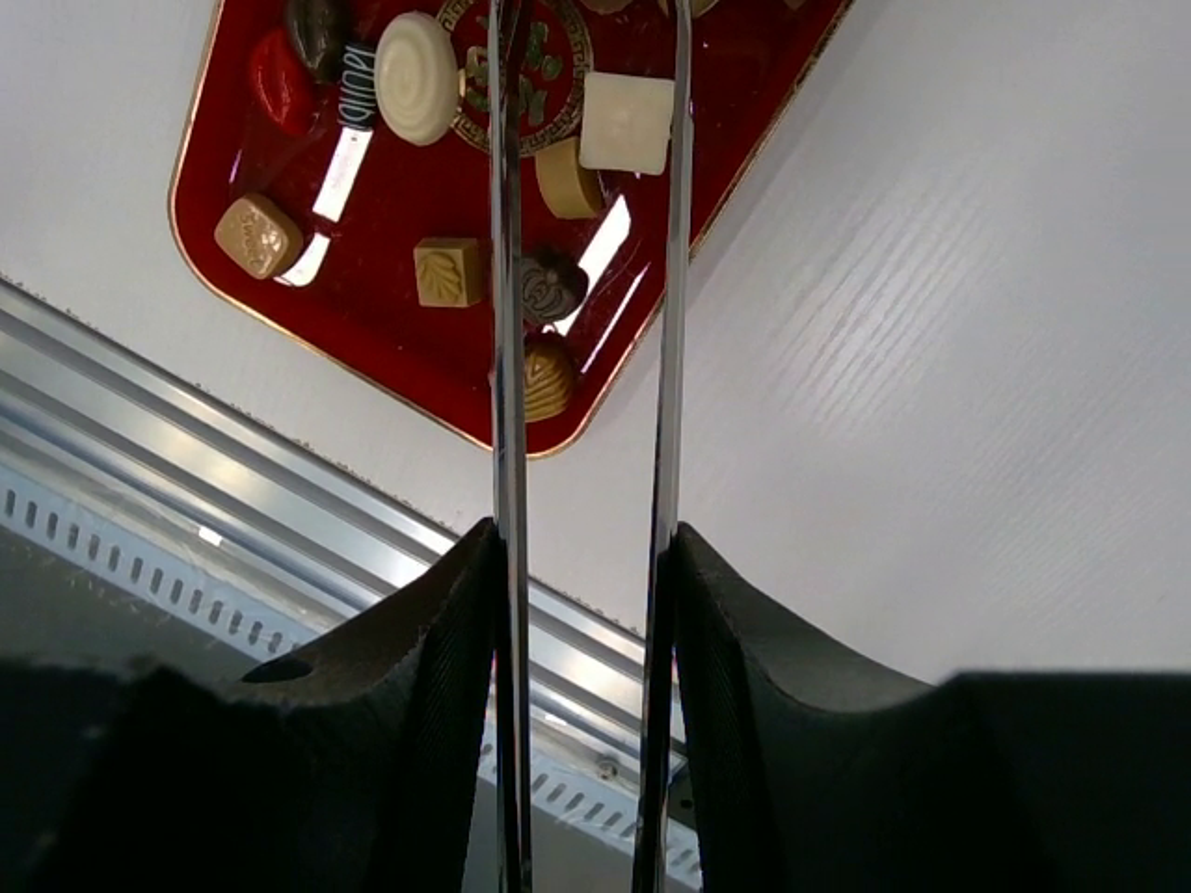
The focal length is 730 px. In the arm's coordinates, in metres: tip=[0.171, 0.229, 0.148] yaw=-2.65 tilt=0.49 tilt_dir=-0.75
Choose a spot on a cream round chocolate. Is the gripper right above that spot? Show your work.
Cream round chocolate: pixel (415, 56)
Going straight down, the gripper lands at: (652, 352)
Gap right in the image ~ -0.076 m
Gap up in the image ~ 0.097 m
Image right, in the arm's axes = (cos(yaw), sin(yaw)) = (cos(-2.65), sin(-2.65)) = (-0.882, -0.472)
Image up, in the arm's axes = (-sin(yaw), cos(yaw)) = (0.472, -0.882)
Move = gap right * image right + gap up * image up = -0.076 * (-0.882, -0.472) + 0.097 * (0.472, -0.882) = (0.113, -0.050) m
Goal = tip + move = (0.171, 0.229) + (0.113, -0.050) = (0.284, 0.179) m
Distance to move = sqrt(0.113**2 + (-0.050)**2) = 0.124 m
Lined up (within 0.02 m)? 0.124 >= 0.02, so no
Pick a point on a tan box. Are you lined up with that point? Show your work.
Tan box: pixel (449, 265)
Going straight down, the gripper lands at: (652, 352)
Gap right in the image ~ -0.069 m
Gap up in the image ~ 0.032 m
Image right, in the arm's axes = (cos(yaw), sin(yaw)) = (cos(-2.65), sin(-2.65)) = (-0.882, -0.472)
Image up, in the arm's axes = (-sin(yaw), cos(yaw)) = (0.472, -0.882)
Move = gap right * image right + gap up * image up = -0.069 * (-0.882, -0.472) + 0.032 * (0.472, -0.882) = (0.076, 0.004) m
Goal = tip + move = (0.171, 0.229) + (0.076, 0.004) = (0.247, 0.233) m
Distance to move = sqrt(0.076**2 + 0.004**2) = 0.076 m
Lined up (within 0.02 m)? 0.076 >= 0.02, so no
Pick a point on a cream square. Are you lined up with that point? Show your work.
Cream square: pixel (626, 110)
Going straight down, the gripper lands at: (652, 352)
Gap right in the image ~ -0.009 m
Gap up in the image ~ 0.081 m
Image right, in the arm's axes = (cos(yaw), sin(yaw)) = (cos(-2.65), sin(-2.65)) = (-0.882, -0.472)
Image up, in the arm's axes = (-sin(yaw), cos(yaw)) = (0.472, -0.882)
Move = gap right * image right + gap up * image up = -0.009 * (-0.882, -0.472) + 0.081 * (0.472, -0.882) = (0.046, -0.067) m
Goal = tip + move = (0.171, 0.229) + (0.046, -0.067) = (0.217, 0.162) m
Distance to move = sqrt(0.046**2 + (-0.067)**2) = 0.081 m
Lined up (within 0.02 m)? 0.081 >= 0.02, so no
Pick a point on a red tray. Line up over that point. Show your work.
Red tray: pixel (358, 315)
Going straight down, the gripper lands at: (652, 352)
Gap right in the image ~ -0.112 m
Gap up in the image ~ 0.010 m
Image right, in the arm's axes = (cos(yaw), sin(yaw)) = (cos(-2.65), sin(-2.65)) = (-0.882, -0.472)
Image up, in the arm's axes = (-sin(yaw), cos(yaw)) = (0.472, -0.882)
Move = gap right * image right + gap up * image up = -0.112 * (-0.882, -0.472) + 0.010 * (0.472, -0.882) = (0.104, 0.044) m
Goal = tip + move = (0.171, 0.229) + (0.104, 0.044) = (0.275, 0.273) m
Distance to move = sqrt(0.104**2 + 0.044**2) = 0.113 m
Lined up before the move (within 0.02 m)? 0.113 >= 0.02, so no
